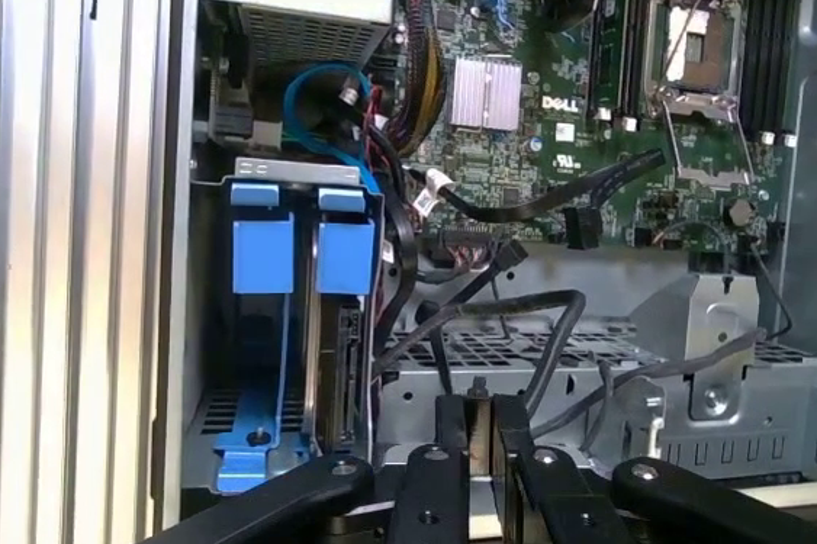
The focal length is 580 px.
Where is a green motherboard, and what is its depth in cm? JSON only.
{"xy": [576, 164], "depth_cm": 38.5}
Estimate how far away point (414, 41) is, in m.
0.277
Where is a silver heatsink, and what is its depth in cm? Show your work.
Position in the image: (488, 90)
Opposite edges: (483, 128), (488, 60)
Span in pixels = √((488 - 483)² + (128 - 60)²) = 68 px
Actual span ≈ 4.2 cm
Distance from the camera = focal length × actual span / span in pixels = 580 × 4.2 / 68 = 35.8 cm
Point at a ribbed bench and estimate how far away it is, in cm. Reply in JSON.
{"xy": [54, 237], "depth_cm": 32.5}
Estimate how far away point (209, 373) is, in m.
0.295
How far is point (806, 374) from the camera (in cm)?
34.9
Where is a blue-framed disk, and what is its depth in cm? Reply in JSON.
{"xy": [346, 261], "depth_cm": 21.4}
